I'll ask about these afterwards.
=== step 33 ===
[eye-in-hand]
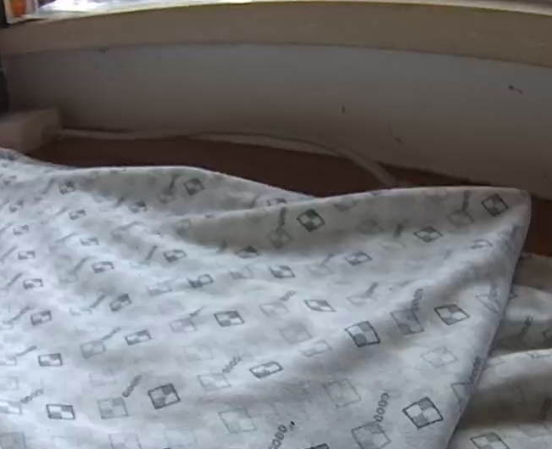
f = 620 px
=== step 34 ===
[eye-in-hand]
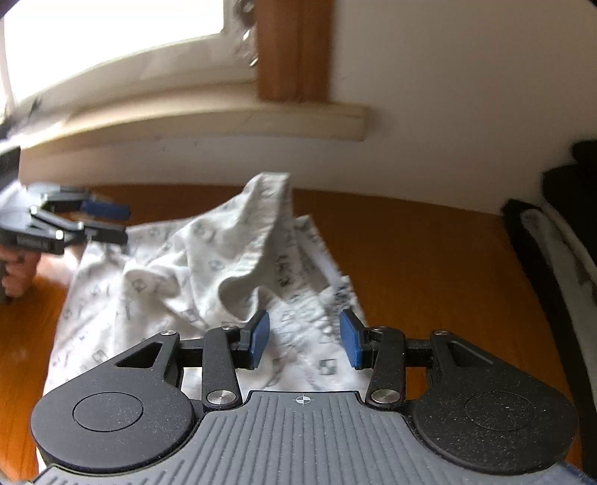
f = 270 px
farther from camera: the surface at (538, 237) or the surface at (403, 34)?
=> The surface at (538, 237).
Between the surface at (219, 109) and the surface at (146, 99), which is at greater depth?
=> The surface at (146, 99).
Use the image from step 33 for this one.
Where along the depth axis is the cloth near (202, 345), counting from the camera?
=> 7.0 inches.
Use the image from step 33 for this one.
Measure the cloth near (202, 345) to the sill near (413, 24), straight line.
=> 8.4 inches.
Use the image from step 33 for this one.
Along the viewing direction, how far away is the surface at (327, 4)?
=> 13.1 inches.
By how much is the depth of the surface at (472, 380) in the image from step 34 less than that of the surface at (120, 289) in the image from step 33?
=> 6.2 inches.
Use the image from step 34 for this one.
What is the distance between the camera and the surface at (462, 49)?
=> 7.8 inches.
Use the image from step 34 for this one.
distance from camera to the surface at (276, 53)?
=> 8.9 inches.
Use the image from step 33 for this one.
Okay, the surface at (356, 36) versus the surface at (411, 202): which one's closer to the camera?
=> The surface at (411, 202).
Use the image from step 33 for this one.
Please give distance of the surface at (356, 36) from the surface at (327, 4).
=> 0.9 inches.
